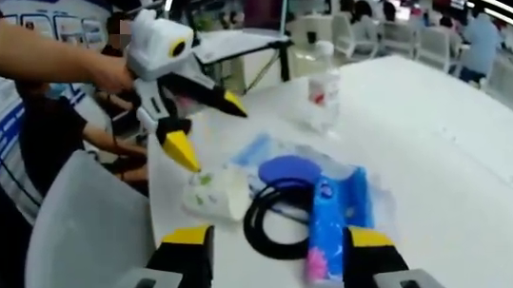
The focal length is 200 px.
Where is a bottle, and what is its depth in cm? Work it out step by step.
Position in the image: (324, 84)
Endpoints: (308, 87), (339, 87)
Size in pixels = 339 - 308 = 31 px
True size ≈ 5.7 cm
Depth = focal length * true size / size in pixels = 200 * 5.7 / 31 = 36.8 cm
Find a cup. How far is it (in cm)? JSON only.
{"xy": [215, 193], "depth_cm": 23.4}
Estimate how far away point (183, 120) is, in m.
0.21
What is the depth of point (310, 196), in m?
0.26
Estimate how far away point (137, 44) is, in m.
0.17
